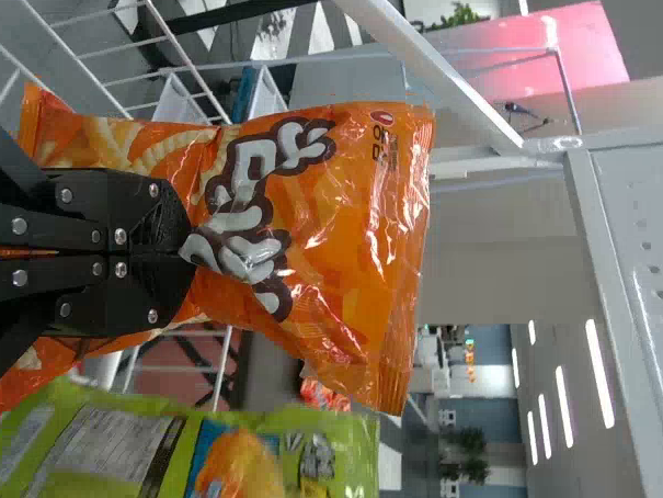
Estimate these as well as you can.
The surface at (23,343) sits 10.5 cm from the camera.
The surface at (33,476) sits 21.7 cm from the camera.
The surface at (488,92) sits 174.0 cm from the camera.
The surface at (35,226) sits 10.2 cm from the camera.
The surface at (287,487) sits 21.8 cm from the camera.
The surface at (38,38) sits 134.8 cm from the camera.
